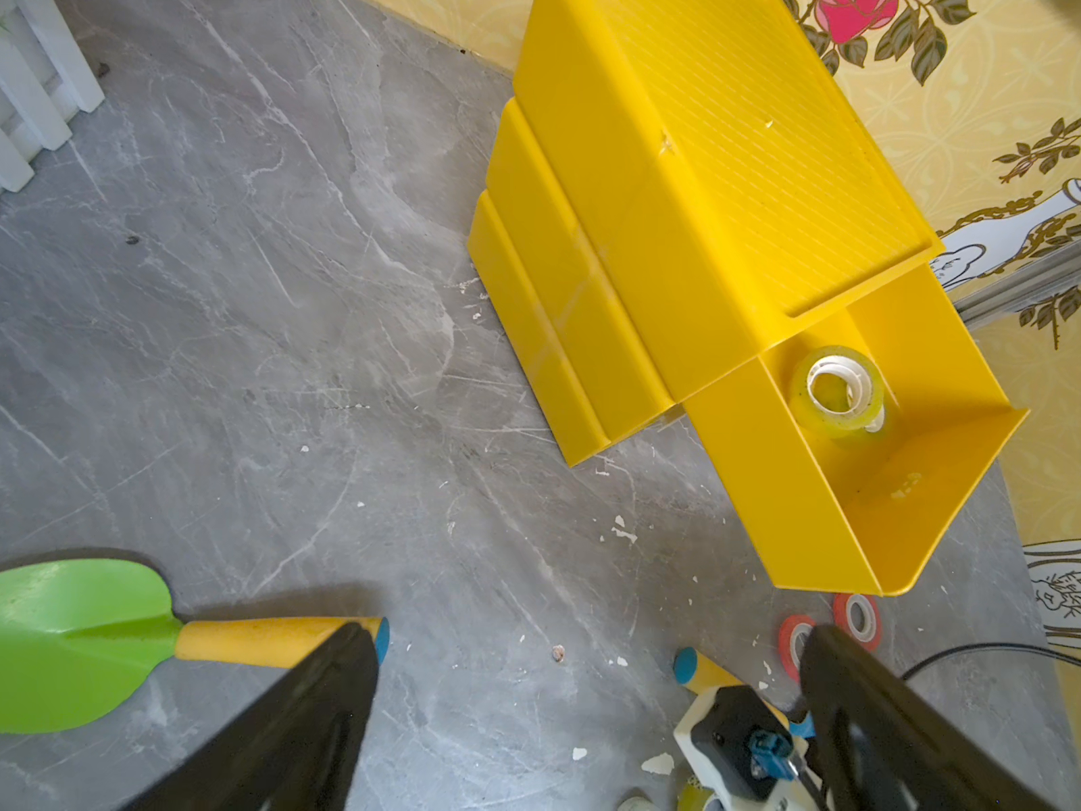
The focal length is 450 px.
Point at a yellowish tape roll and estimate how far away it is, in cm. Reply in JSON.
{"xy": [838, 384], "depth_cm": 27.8}
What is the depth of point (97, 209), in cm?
29.9
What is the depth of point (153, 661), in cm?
24.0
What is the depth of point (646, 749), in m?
0.33
